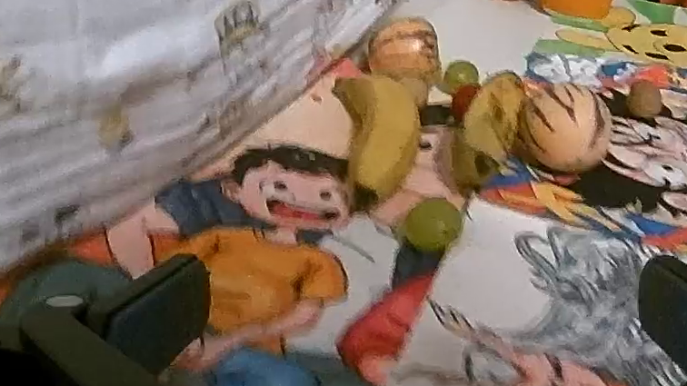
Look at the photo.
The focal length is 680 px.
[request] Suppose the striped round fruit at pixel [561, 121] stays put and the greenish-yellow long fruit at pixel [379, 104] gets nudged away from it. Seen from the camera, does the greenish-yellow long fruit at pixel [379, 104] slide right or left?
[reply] left
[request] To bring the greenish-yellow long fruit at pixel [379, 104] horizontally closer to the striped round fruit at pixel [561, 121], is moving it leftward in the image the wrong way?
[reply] yes
